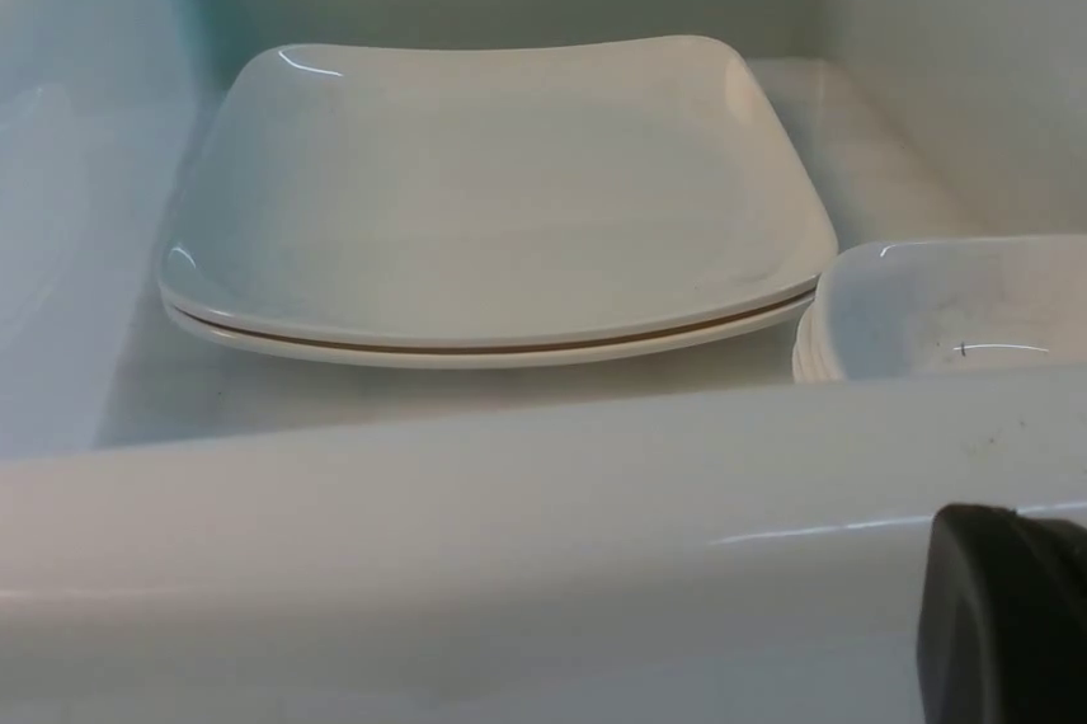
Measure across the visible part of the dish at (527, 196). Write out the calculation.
True span ≈ 24.2 cm
Opposite edges: (177, 202), (812, 187)
Apparent span = √((812 - 177)² + (202 - 187)²) = 635 px
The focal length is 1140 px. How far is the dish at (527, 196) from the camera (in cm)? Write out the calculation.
Distance = focal length × true span / apparent span = 1140 × 24.2 / 635 = 43.4 cm
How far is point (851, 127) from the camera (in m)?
0.549
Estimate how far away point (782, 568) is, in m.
0.141
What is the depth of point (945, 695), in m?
0.101
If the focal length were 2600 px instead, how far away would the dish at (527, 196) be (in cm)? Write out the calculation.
Distance = focal length × true span / apparent span = 2600 × 24.2 / 635 = 99.1 cm
